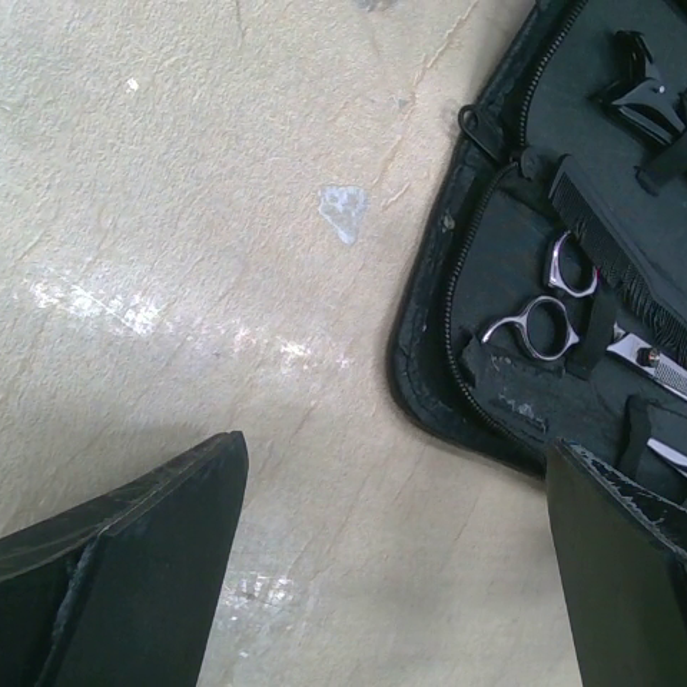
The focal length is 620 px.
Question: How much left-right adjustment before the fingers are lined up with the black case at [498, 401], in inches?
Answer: Should be 1.3 inches to the right.

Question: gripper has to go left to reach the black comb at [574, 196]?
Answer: no

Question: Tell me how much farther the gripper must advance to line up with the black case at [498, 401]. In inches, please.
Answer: Roughly 1.8 inches.

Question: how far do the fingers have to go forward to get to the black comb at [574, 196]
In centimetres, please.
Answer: Around 11.4 centimetres to go.

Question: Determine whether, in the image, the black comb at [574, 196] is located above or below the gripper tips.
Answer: In the image, the black comb at [574, 196] is above the gripper tips.

